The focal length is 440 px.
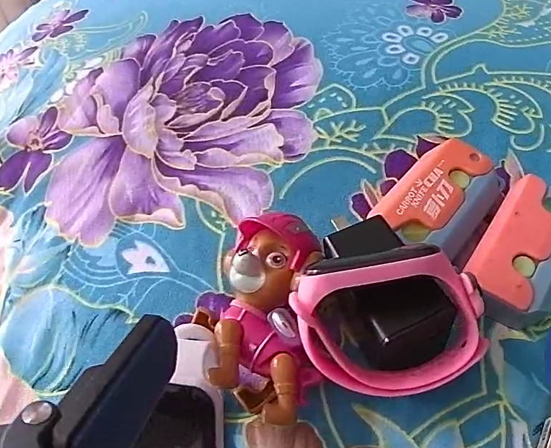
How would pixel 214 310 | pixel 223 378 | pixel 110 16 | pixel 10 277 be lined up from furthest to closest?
pixel 110 16, pixel 10 277, pixel 214 310, pixel 223 378

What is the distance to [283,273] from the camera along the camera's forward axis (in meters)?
0.167

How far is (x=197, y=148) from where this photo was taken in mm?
253

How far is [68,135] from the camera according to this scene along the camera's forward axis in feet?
0.925

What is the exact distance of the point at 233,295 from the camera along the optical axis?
0.195m

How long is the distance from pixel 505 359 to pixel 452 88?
0.165 metres

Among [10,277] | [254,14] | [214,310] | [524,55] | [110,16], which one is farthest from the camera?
[110,16]

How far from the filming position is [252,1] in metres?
0.338

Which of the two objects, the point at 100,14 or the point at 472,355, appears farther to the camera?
the point at 100,14

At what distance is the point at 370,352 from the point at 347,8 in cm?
26.5

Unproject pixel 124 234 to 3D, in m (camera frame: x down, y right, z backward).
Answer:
(0.007, -0.081, -0.227)

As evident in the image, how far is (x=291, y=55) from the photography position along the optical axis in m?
0.287

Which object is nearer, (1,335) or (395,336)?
(395,336)

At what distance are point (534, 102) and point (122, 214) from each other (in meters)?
0.250

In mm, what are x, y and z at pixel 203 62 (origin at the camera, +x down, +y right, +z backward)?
(-114, -55, -301)

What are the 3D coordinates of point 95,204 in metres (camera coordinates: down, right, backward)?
(-0.010, -0.105, -0.243)

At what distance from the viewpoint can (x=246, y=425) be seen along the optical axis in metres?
0.163

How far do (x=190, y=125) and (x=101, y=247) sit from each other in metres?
0.093

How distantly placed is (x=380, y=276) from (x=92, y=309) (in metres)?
0.144

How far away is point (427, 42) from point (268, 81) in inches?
4.37

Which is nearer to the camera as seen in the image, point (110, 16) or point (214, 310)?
point (214, 310)

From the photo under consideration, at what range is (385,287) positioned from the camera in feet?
0.477

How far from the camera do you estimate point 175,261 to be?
0.692 feet
